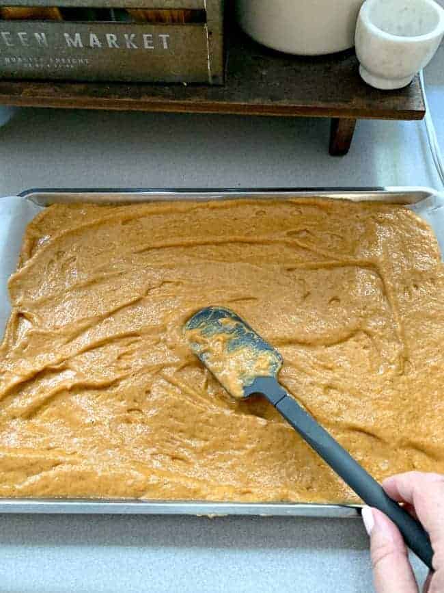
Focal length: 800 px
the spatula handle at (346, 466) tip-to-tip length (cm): 18
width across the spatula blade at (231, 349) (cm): 5
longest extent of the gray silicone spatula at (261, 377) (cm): 27
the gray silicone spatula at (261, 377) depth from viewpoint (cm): 63
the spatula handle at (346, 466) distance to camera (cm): 57
